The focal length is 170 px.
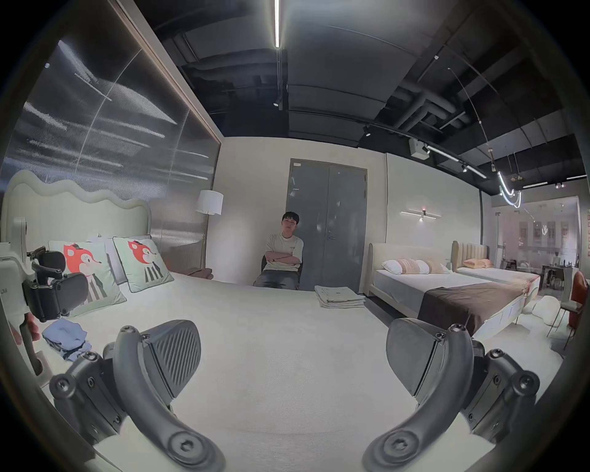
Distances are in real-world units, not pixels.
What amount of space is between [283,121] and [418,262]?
354.4 centimetres

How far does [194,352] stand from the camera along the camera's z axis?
0.455ft

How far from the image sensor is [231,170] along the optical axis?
2.87 meters

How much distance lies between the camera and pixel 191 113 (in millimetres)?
1740

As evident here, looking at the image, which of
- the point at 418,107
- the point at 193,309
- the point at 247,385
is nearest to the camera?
the point at 247,385

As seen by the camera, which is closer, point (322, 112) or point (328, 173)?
point (322, 112)

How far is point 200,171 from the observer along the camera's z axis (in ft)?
7.83

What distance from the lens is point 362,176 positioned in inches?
117.03

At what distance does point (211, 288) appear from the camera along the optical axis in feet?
3.72

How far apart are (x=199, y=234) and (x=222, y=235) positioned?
0.40 meters

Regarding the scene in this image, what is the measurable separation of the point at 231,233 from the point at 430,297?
9.553ft

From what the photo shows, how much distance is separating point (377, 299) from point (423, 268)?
95.9cm

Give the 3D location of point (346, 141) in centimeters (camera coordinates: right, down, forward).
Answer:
(95.5, -175.6, 283.4)

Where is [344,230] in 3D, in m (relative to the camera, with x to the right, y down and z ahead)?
(0.865, -0.109, 2.953)

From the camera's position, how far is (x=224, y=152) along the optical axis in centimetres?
286.7

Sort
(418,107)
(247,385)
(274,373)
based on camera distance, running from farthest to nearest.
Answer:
(418,107) → (274,373) → (247,385)

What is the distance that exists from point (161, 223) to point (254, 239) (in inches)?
59.49

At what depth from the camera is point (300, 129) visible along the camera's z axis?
8.694 feet

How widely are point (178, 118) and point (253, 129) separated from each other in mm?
1626

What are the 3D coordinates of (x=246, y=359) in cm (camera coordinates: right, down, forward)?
(-16.1, 40.6, 47.2)

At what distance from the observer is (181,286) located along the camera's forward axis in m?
1.04

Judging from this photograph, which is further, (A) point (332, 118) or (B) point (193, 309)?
(A) point (332, 118)

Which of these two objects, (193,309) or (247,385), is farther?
(193,309)
